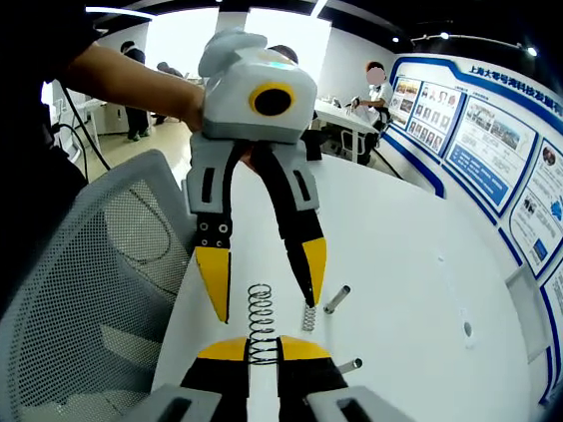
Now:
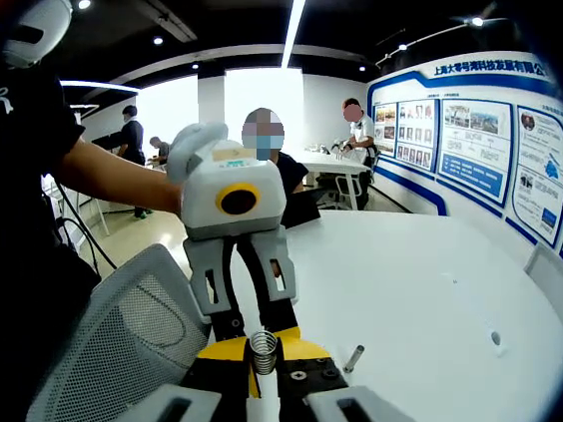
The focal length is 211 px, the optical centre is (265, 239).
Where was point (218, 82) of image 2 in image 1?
[239, 17]
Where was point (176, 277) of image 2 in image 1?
[169, 186]
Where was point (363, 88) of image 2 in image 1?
[392, 57]
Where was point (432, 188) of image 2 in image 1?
[436, 171]
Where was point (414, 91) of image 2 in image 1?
[443, 77]
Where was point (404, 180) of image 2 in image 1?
[410, 154]
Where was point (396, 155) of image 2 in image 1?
[408, 128]
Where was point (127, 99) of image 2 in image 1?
[139, 24]
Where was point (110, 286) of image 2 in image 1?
[98, 188]
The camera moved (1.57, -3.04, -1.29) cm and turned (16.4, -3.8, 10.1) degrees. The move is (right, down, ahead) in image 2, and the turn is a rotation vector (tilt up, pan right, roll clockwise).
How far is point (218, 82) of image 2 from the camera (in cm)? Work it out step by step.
In image 1: (239, 17)
Lens distortion: too large to triangulate
Depth by eye: about 356.2 cm
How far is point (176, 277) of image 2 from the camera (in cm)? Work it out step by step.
In image 1: (169, 186)
Lens distortion: too large to triangulate
Depth by eye: about 31.7 cm
